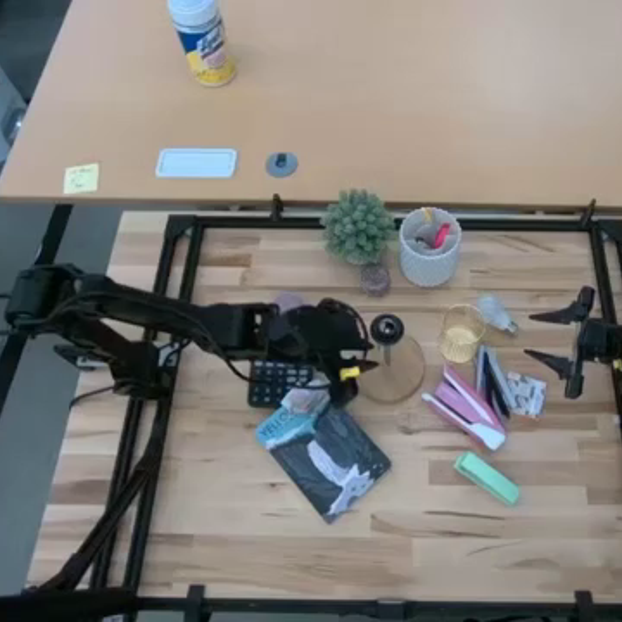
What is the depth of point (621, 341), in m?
0.87
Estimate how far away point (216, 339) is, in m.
0.75
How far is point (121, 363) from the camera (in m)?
0.87
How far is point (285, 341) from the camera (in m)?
0.76
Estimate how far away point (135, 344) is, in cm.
90.3
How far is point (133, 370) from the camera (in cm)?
89.3
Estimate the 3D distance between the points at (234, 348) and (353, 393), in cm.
18.7
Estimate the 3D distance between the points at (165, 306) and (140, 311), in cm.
3.1
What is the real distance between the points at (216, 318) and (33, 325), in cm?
21.7
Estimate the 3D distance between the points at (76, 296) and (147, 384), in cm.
22.8
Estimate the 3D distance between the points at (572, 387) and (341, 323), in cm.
37.3
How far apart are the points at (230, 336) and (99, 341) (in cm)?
21.3
